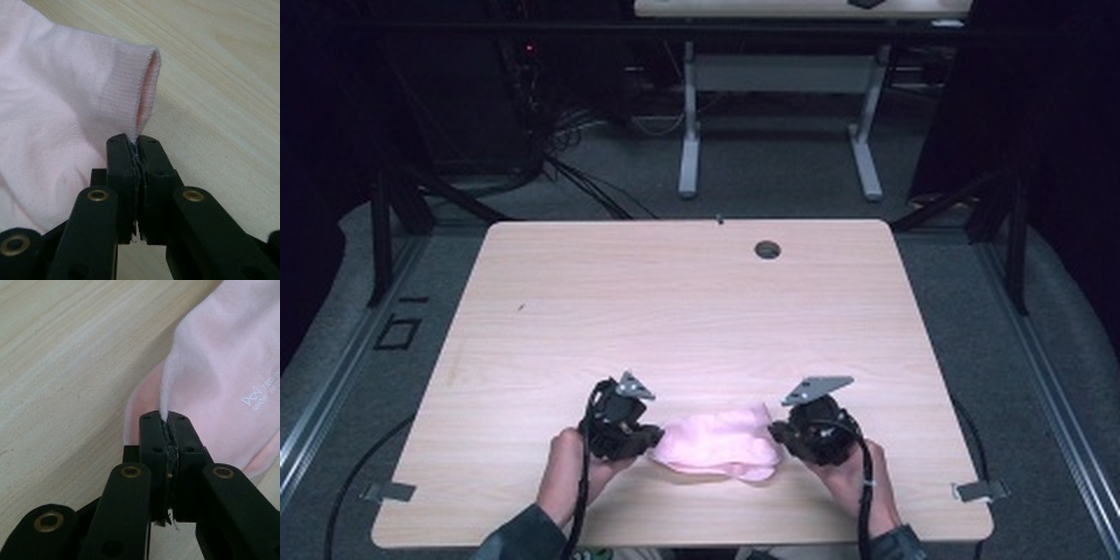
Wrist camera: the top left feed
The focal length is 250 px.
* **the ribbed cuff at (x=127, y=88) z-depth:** 0.10m
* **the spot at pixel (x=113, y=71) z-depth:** 0.11m
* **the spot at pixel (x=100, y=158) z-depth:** 0.13m
